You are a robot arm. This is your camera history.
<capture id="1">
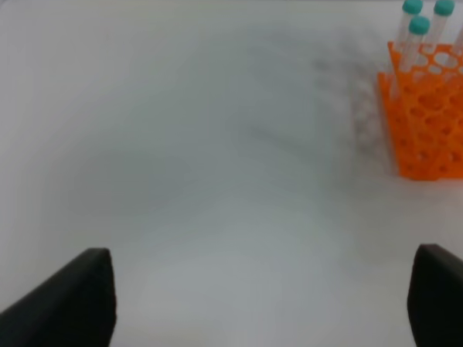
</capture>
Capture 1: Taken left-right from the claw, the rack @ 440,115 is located 20.5 cm right.
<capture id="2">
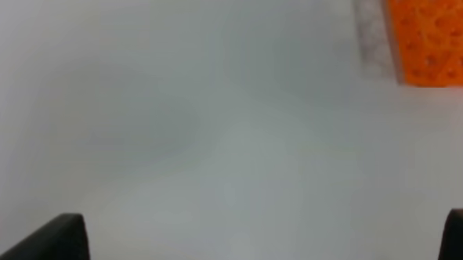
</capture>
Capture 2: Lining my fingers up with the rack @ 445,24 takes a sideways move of 18.4 cm right.
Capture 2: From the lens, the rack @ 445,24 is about 46.3 cm away.
